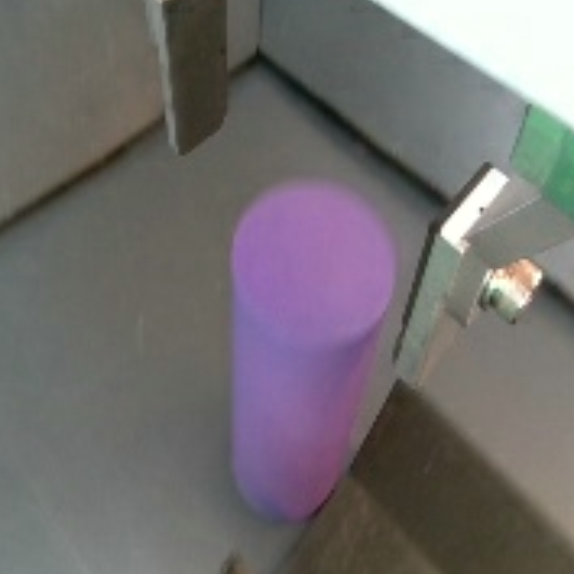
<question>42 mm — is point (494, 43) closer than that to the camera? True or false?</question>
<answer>false</answer>
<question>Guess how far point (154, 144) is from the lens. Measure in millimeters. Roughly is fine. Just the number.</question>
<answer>331</answer>
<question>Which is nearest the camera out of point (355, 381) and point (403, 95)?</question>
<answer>point (355, 381)</answer>
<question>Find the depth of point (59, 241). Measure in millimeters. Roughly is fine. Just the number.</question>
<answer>282</answer>
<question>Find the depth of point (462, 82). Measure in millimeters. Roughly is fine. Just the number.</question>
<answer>305</answer>
